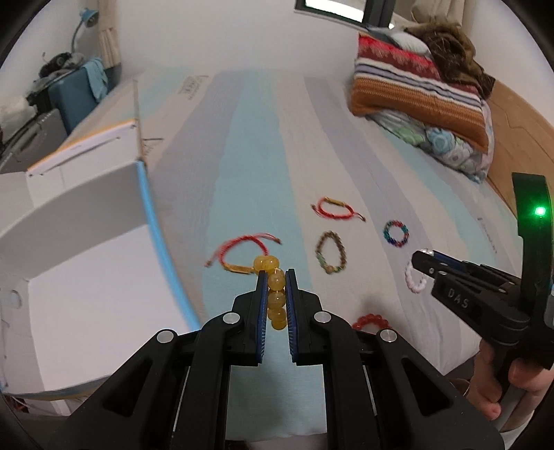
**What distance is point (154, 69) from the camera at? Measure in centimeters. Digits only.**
80.6

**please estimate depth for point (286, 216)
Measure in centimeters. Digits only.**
35.9

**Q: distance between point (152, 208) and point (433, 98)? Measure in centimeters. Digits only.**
98.4

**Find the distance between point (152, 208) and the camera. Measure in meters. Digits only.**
0.188

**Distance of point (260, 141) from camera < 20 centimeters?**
No

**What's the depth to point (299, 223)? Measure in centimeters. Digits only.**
35.3

